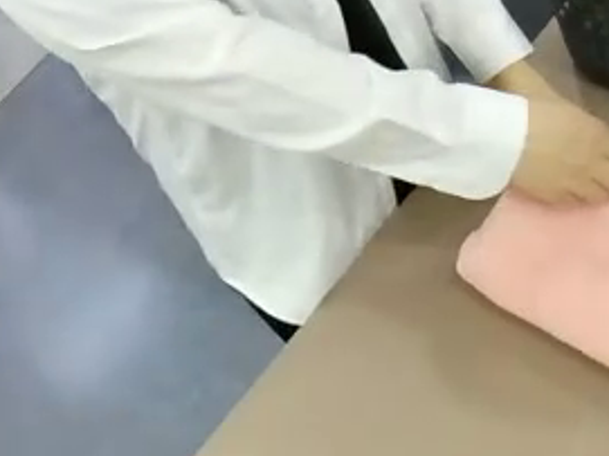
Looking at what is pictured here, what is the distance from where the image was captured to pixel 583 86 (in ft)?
3.172

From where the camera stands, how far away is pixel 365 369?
0.813 meters

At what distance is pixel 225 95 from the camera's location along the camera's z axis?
66.2 cm

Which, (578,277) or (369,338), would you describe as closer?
(578,277)

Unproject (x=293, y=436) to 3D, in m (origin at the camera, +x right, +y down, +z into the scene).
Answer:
(-0.011, 0.207, 0.791)

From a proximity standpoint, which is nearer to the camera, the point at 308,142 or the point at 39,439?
the point at 308,142

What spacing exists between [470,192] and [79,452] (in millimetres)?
1584

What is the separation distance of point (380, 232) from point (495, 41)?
0.251m

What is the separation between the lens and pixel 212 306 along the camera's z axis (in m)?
2.163

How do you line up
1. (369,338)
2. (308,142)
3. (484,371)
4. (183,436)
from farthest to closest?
1. (183,436)
2. (369,338)
3. (484,371)
4. (308,142)

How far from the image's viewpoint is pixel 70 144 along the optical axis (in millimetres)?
2959

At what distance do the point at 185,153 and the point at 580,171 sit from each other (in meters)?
0.381

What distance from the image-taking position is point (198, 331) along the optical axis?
2120 mm

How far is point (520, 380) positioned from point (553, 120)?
248mm

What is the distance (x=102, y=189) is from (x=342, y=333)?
1991 millimetres

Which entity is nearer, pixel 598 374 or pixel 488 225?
pixel 598 374

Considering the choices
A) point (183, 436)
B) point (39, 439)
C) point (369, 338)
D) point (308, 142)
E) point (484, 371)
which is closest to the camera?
point (308, 142)

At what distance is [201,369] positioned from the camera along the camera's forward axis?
2037 millimetres

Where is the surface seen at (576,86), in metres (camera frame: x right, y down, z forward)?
(0.334, -0.183, 0.968)

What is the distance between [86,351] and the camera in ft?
7.307

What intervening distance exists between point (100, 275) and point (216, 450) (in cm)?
169.5

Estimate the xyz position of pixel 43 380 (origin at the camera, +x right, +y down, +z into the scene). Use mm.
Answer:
(-747, 422, 2219)

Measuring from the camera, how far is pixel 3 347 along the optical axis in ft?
7.802
